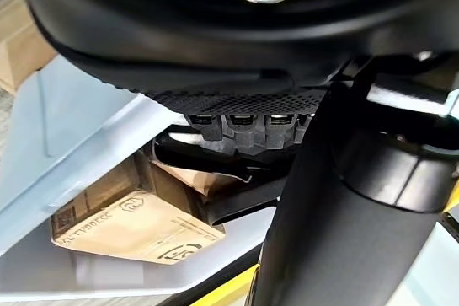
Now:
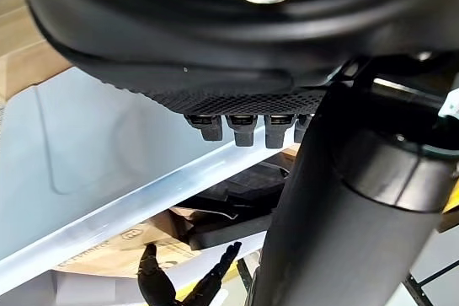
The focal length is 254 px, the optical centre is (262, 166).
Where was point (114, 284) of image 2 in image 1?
[141, 268]
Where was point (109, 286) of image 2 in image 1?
[134, 269]
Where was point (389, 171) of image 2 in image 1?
moved
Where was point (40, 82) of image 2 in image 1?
[41, 67]
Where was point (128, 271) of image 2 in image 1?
[148, 254]
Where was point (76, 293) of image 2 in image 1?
[98, 274]
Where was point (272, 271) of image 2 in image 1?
on the gripper
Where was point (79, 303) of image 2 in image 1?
[103, 284]
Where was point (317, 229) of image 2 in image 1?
on the gripper
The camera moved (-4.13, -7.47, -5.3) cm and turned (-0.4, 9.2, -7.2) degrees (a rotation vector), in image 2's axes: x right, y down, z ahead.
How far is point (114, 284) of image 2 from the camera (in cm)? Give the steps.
Match in image 1: (141, 268)
Lens distortion: small
Corrected for the turn = (141, 268) rotated by (0.4, -9.2, 7.2) degrees = (73, 256)
Shift in x = 73 - 114 = -41 px
Pixels from centre = 73 - 262 = -189 px
Depth = (focal length × move right - pixels from centre × move ahead) / shift = (254 × (-4.13) - (-189) × (-5.3)) / (-41) = (-1049.02 - 1001.7) / (-41) = -2050.72 / (-41) = 50.0 cm
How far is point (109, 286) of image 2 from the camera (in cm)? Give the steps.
Match in image 1: (134, 269)
Lens distortion: small
Corrected for the turn = (134, 269) rotated by (0.4, -9.2, 7.2) degrees = (65, 257)
Shift in x = 65 - 109 = -44 px
Pixels from centre = 65 - 262 = -197 px
Depth = (focal length × move right - pixels from centre × move ahead) / shift = (254 × (-4.13) - (-197) × (-5.3)) / (-44) = (-1049.02 - 1044.1) / (-44) = -2093.12 / (-44) = 47.6 cm
